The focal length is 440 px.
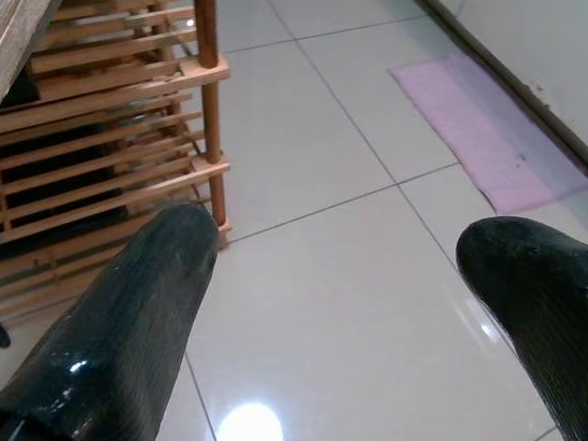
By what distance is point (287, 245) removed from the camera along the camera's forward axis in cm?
85.1

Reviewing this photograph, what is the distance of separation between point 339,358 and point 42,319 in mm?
499

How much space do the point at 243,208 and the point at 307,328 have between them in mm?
271

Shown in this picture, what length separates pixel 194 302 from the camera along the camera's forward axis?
0.089 m

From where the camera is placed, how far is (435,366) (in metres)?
0.758

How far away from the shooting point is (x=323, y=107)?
1.046 meters

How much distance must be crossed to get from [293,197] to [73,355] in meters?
0.850

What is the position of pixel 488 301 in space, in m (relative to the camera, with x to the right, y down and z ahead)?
(0.042, 0.018, 0.094)

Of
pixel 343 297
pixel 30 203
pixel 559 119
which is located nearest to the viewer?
pixel 30 203

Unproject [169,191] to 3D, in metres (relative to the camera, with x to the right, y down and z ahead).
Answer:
(-0.188, -0.044, 0.666)

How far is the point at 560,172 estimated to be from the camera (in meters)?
1.012

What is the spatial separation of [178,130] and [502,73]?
88.3cm

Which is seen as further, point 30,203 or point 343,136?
point 343,136

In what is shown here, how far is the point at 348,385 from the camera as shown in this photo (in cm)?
72.8

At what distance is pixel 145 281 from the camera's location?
0.228 feet

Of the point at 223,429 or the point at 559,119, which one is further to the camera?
the point at 559,119

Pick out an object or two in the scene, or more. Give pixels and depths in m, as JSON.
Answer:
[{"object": "pink mat", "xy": [490, 134], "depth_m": 1.053}]

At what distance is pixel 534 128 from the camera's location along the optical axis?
42.69 inches
